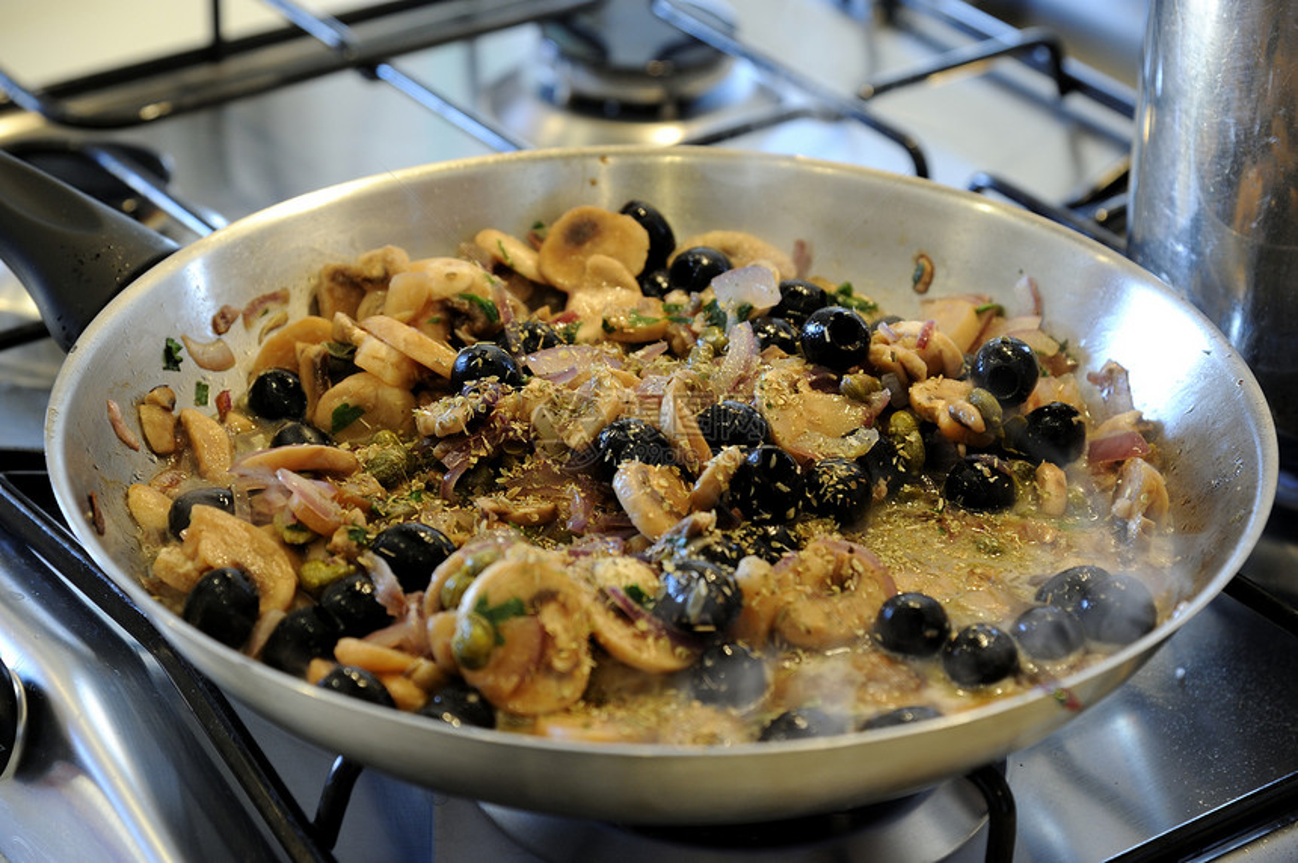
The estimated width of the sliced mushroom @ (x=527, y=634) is 3.4cm.
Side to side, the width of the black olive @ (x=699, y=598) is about 1.8cm.
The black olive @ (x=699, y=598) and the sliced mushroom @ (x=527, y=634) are 3.9cm apart.
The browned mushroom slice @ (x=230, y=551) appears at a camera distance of 45.9cm.
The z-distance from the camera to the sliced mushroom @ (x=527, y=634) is 41.3cm.
